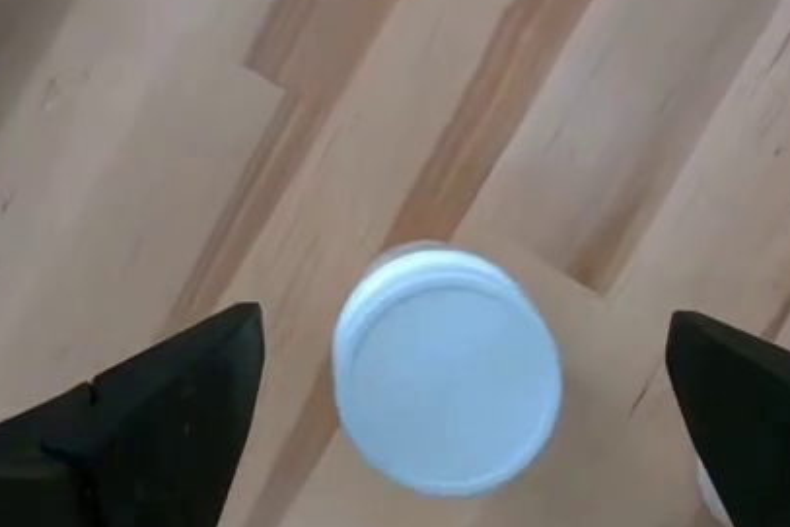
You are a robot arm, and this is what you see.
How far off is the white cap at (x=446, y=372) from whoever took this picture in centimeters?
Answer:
9.7
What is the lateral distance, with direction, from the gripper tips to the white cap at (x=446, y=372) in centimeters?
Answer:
left 0.6
